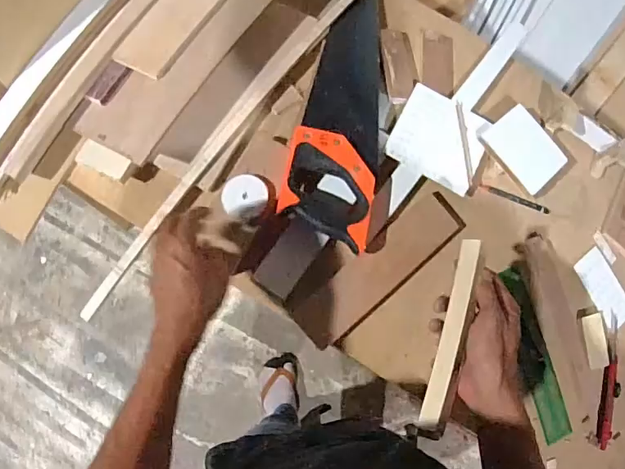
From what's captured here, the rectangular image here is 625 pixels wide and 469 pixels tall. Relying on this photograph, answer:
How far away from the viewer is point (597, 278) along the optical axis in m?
0.663

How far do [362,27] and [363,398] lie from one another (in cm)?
102.0

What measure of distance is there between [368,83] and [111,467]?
561 mm

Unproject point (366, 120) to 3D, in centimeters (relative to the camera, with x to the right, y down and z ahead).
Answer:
(7.2, -15.2, 65.6)

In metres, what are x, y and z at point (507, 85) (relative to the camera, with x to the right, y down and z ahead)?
(0.307, -0.242, 0.733)

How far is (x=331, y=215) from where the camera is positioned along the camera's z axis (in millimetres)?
639

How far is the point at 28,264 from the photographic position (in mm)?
1496

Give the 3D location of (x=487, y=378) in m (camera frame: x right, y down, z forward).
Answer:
(0.162, 0.126, 0.427)

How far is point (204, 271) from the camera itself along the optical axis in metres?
0.490

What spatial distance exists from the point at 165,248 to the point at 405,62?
445mm

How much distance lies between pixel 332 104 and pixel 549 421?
1.730ft

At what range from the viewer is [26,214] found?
63.8 centimetres

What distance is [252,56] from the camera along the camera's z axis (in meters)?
0.694

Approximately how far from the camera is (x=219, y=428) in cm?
136.5

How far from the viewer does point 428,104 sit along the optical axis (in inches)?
27.04

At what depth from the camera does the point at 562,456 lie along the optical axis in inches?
24.10
